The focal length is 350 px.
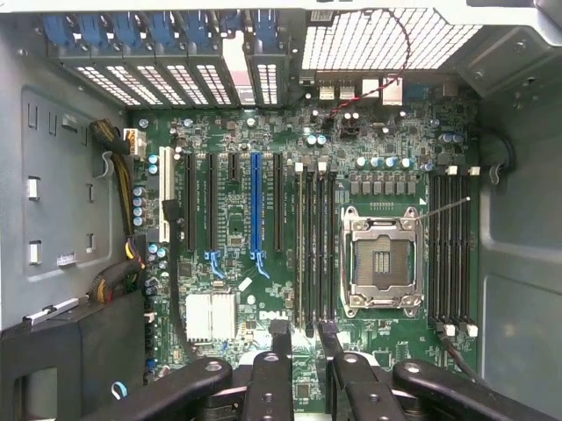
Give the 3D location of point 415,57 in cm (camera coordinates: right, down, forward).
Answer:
(10.5, -12.2, 26.6)

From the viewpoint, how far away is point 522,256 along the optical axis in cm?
27.2

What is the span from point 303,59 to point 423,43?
0.088 meters

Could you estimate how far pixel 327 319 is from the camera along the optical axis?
0.324m

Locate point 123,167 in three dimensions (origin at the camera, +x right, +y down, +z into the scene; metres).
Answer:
(-0.139, -0.042, 0.305)

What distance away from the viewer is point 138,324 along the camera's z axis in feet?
0.957

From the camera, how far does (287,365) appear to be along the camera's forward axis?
0.339 feet

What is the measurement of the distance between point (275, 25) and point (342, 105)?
108mm

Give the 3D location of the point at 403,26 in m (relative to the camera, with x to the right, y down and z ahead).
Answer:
(0.076, -0.117, 0.212)

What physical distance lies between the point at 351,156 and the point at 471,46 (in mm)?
125

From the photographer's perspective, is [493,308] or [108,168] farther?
[493,308]

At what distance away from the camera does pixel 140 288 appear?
1.012 ft

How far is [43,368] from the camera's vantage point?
0.194 m

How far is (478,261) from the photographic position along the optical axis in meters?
0.328

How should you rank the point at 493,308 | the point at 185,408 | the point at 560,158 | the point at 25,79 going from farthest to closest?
the point at 493,308
the point at 560,158
the point at 25,79
the point at 185,408

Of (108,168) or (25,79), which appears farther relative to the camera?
(108,168)

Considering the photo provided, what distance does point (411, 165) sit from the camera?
12.79 inches

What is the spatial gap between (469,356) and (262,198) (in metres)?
0.248

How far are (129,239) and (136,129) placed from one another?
0.097 metres

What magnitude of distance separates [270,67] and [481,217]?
241mm

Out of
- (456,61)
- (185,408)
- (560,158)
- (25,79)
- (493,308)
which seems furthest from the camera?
(493,308)

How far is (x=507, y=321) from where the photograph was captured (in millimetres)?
289

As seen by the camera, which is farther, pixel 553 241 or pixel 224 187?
pixel 224 187
